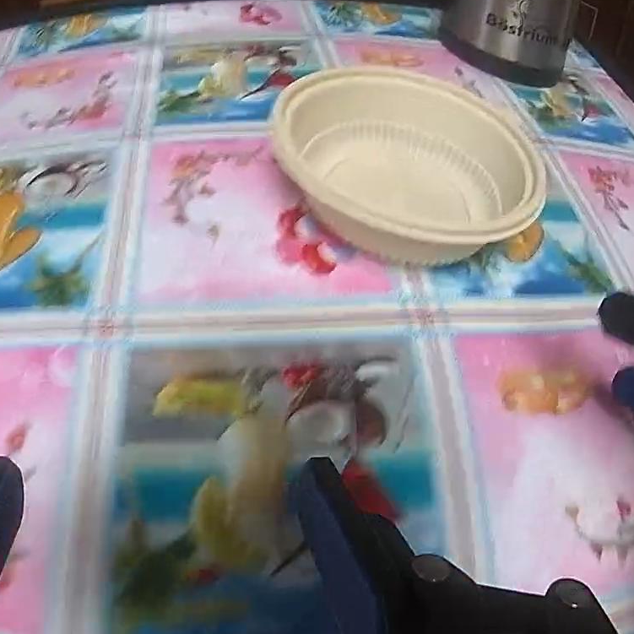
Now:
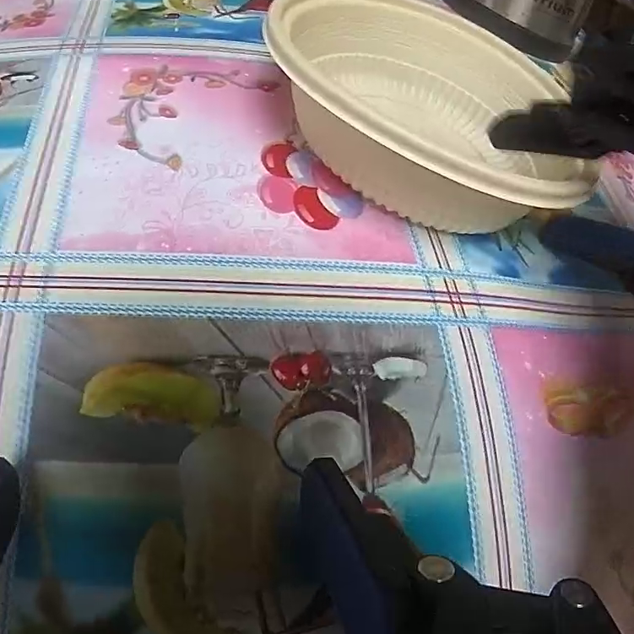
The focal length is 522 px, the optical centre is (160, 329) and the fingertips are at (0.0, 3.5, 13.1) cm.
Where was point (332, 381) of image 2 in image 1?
[326, 382]
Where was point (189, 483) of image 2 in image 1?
[226, 455]
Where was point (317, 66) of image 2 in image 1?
[314, 149]
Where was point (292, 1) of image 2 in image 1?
[293, 92]
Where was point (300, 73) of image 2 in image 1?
[296, 167]
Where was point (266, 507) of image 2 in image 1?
[279, 468]
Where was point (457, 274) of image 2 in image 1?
[429, 298]
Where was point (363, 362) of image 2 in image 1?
[349, 368]
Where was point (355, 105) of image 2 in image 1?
[331, 186]
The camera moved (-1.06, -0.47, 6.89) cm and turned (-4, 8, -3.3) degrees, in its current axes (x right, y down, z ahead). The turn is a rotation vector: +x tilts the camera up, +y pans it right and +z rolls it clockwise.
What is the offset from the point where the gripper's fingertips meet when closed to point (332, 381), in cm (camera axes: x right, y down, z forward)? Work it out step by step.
In image 1: (326, 382)
Lens distortion: small
Without the rotation = (326, 382) rotated by (4, -8, 3.3) degrees = (246, 351)
Parallax in x = 246 - 332 = -86 px
Pixels from centre = 246 - 160 = 86 px
Depth = (focal length * move right - pixels from centre * move ahead) / parallax = (522 * (-1.06) - 86 * 6.89) / (-86) = (-553.32 - 592.54) / (-86) = -1145.86 / (-86) = 13.3 cm
Right of the camera ≈ 4.6 cm
Down from the camera ≈ 1.4 cm
Offset = (right, down, depth) - fingertips = (4.6, 1.4, 13.3) - (0.0, 3.5, 13.1) = (4.6, -2.1, 0.2) cm
If I closed now, would that point be between the fingertips? no
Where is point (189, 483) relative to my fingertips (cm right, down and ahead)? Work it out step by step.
In image 1: (226, 455)
Lens distortion: small
Without the rotation = (226, 455) rotated by (4, -8, 3.3) degrees = (146, 418)
Parallax in y = 418 - 483 = -65 px
Pixels from centre = 418 - 329 = 89 px
Depth = (focal length * move down - pixels from centre * move ahead) / parallax = (522 * (-0.47) - 89 * 6.89) / (-65) = (-245.34 - 613.21) / (-65) = -858.55 / (-65) = 13.2 cm
Right of the camera = (x - centre x) * depth / focal length = (189 - 160) * 13.2 / 522 = 0.7 cm
Down from the camera = (y - centre y) * depth / focal length = (483 - 329) * 13.2 / 522 = 3.9 cm
Offset = (right, down, depth) - fingertips = (0.7, 3.9, 13.2) - (0.0, 3.5, 13.1) = (0.7, 0.4, 0.1) cm
If I closed now, would that point be between the fingertips? yes
